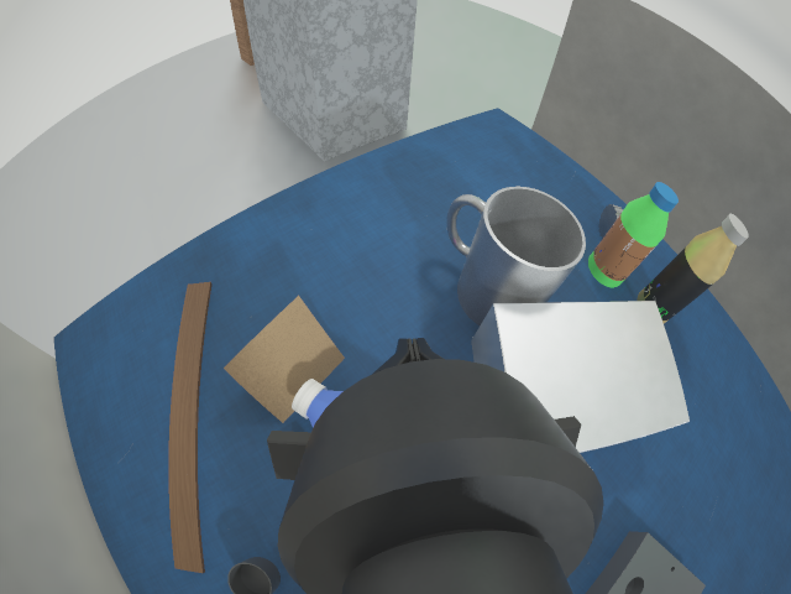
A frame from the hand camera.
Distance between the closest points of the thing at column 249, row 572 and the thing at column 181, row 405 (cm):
3.5
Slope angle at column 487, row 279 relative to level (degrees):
90
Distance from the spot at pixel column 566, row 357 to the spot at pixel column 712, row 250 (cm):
20.3
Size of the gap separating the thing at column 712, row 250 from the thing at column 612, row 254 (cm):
2.8
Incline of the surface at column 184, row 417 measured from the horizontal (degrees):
0
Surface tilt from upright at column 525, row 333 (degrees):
90
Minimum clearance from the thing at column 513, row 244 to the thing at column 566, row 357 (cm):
0.7
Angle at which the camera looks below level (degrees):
60
